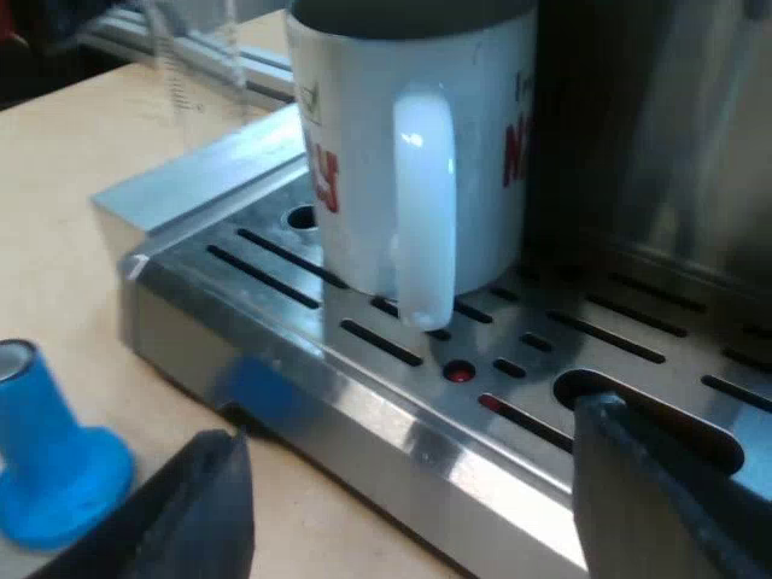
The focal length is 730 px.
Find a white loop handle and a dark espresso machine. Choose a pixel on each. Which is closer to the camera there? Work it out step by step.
White loop handle: pixel (426, 206), depth ~ 19.9 cm
Dark espresso machine: pixel (676, 133), depth ~ 24.9 cm
Comparison: 19.9 < 24.9
Closer to the camera: white loop handle
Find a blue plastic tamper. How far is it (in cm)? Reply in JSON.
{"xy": [48, 458], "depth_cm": 25.2}
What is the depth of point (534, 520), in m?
0.20
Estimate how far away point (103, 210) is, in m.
0.35
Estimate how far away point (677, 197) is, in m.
0.26
